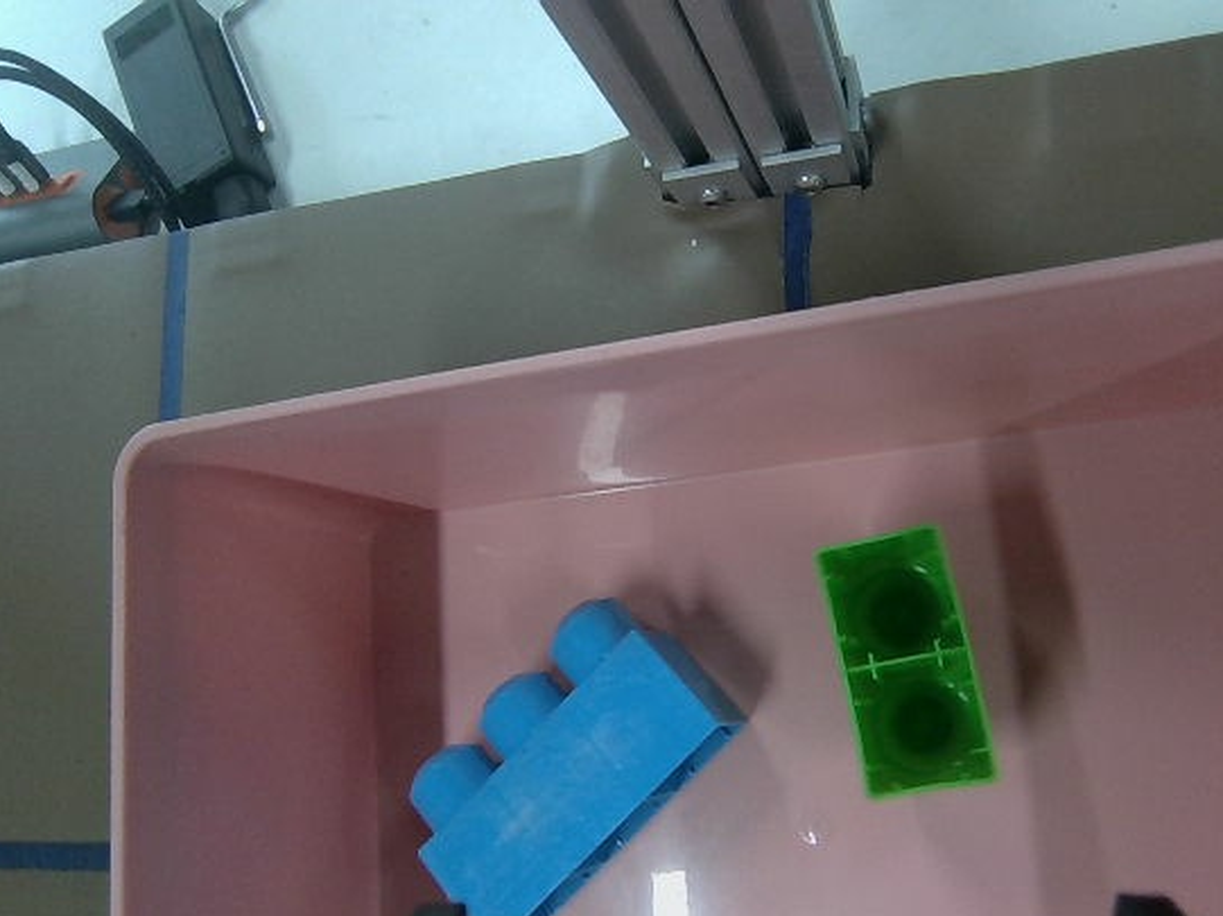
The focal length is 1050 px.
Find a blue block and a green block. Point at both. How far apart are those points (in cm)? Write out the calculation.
Blue block: pixel (595, 756), depth: about 30.0 cm
Green block: pixel (900, 634), depth: about 27.5 cm
Difference across the image: about 9.0 cm
Depth difference = 30.0 - 27.5 = 2.5 cm
Distance = sqrt(difference across the image^2 + depth difference^2) = sqrt(9.0^2 + 2.5^2) = 9.3 cm
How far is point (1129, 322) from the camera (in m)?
0.237
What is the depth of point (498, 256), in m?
0.372
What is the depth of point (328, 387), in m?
0.386
